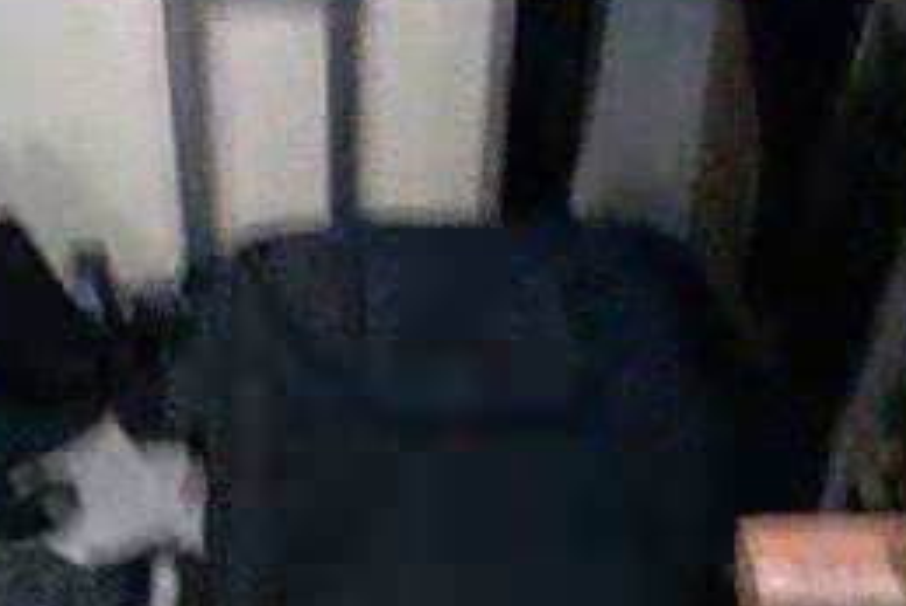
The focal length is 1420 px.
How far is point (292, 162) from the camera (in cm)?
108.8
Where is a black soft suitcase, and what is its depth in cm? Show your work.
Location: (491, 439)
Edge pixels: (183, 394), (741, 357)
Size in the image = √((741 − 183)² + (394 − 357)²) = 559 px
True size ≈ 34.3 cm
Distance = focal length × true size / size in the image = 1420 × 34.3 / 559 = 87.1 cm
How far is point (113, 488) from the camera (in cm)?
101.1
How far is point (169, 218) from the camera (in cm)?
112.1
